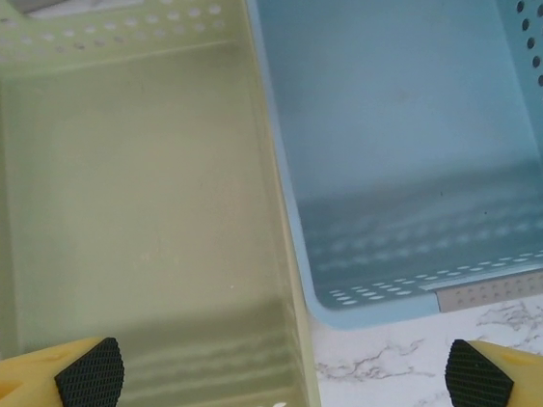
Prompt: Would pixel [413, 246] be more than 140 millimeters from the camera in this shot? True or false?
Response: true

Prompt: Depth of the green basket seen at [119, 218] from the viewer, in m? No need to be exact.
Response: 0.28 meters

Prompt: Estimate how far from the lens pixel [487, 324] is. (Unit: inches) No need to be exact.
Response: 10 inches

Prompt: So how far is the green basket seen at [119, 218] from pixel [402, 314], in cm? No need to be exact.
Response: 21 centimeters

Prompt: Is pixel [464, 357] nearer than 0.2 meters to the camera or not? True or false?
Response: true

